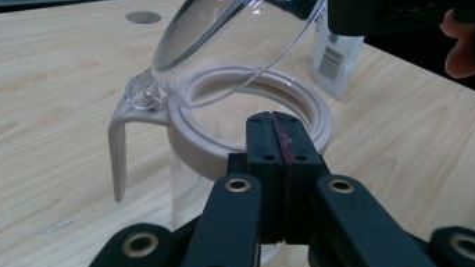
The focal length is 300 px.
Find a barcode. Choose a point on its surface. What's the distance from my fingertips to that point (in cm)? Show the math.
Where the fingertips would meet: pixel (267, 141), depth: about 11.4 cm
Barcode: pixel (331, 64), depth: about 33.2 cm
Ahead = object depth - fingertip depth = 33.2 - 11.4 = 21.8 cm
Right of the fingertips: about 8.9 cm
Down from the fingertips: about -7.0 cm
Total distance = sqrt(ahead^2 + right^2 + down^2) = sqrt(21.8^2 + 8.9^2 + (-7.0)^2) = 24.6 cm
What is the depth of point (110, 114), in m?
0.265
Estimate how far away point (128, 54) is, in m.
0.351
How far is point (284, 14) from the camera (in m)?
0.110
